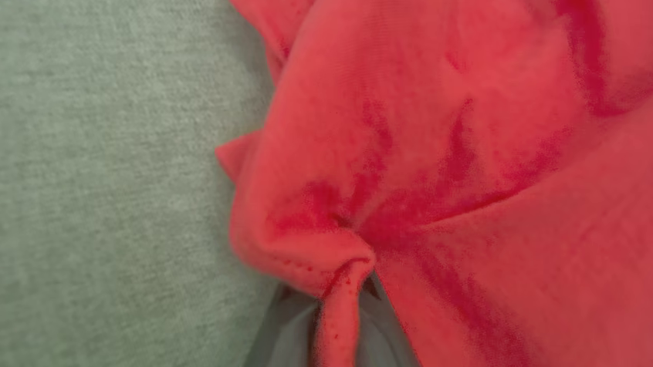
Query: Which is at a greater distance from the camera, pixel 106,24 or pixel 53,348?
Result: pixel 106,24
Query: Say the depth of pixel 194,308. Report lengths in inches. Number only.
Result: 3.1
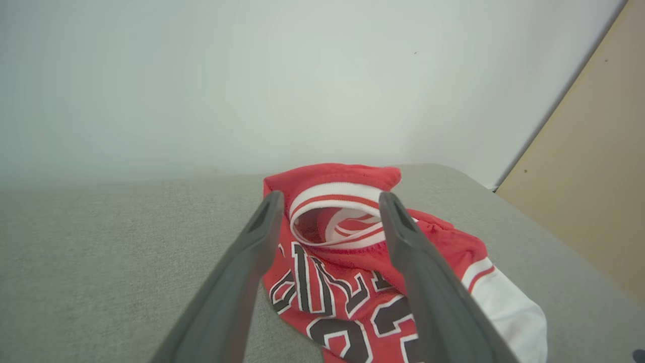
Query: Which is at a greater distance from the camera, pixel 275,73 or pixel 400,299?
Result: pixel 275,73
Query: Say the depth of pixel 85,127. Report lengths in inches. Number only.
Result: 13.7
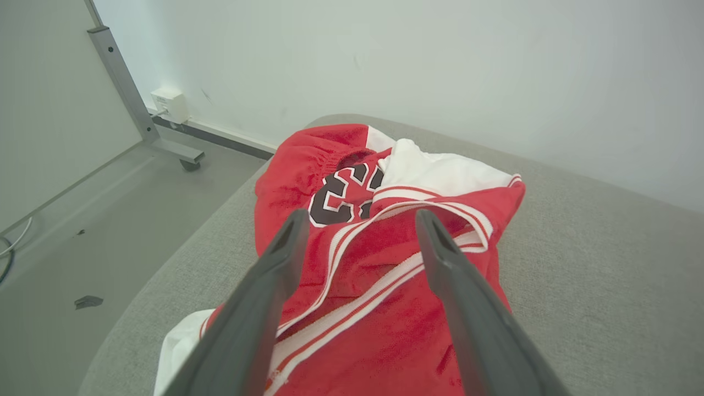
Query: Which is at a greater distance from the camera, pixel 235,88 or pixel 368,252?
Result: pixel 235,88
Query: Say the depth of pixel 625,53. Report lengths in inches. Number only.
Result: 15.7
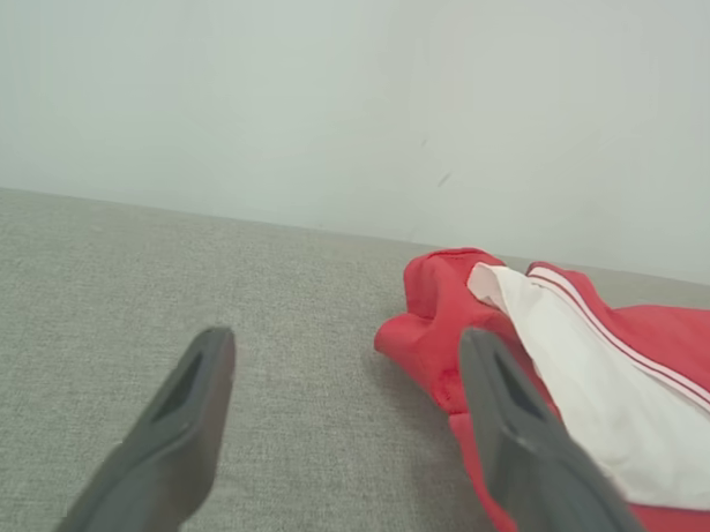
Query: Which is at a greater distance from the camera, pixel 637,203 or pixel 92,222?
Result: pixel 637,203
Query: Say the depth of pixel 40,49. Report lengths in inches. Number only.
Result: 19.4
